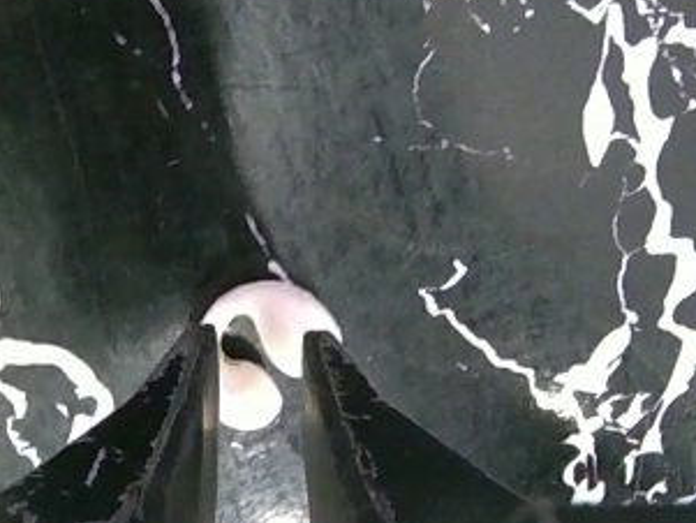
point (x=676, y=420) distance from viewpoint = 214 millimetres
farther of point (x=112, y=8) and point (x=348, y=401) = point (x=112, y=8)
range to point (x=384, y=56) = 160 millimetres
